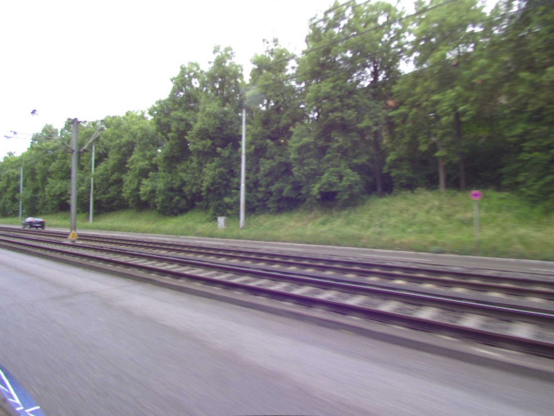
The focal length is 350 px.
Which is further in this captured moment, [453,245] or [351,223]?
[351,223]

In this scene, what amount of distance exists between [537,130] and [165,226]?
102 ft

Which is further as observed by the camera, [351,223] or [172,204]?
[172,204]

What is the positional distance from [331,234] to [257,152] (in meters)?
12.8

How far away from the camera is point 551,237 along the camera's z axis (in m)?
14.8

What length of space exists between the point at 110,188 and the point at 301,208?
33.2 meters

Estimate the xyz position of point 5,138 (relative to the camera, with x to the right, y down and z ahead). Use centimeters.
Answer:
(-1451, -363, 1854)

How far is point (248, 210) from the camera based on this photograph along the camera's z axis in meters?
30.5

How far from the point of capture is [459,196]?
852 inches

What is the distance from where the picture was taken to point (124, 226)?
3932 centimetres

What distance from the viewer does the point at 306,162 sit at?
2540cm

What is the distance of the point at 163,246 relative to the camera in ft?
59.5

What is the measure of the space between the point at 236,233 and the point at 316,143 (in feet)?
29.9

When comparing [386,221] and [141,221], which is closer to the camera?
[386,221]

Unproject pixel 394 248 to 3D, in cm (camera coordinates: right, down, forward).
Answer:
(632, 209, 1851)

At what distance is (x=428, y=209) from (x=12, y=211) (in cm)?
8866

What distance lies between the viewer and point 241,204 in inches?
1101

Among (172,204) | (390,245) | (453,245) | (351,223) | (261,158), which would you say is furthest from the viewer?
(172,204)

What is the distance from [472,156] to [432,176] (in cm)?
346

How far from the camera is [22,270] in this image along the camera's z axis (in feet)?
31.5

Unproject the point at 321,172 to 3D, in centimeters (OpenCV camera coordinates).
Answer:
(330, -250, 2529)

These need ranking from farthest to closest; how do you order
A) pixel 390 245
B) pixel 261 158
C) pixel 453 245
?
pixel 261 158, pixel 390 245, pixel 453 245

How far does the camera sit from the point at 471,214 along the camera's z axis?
18.8 metres
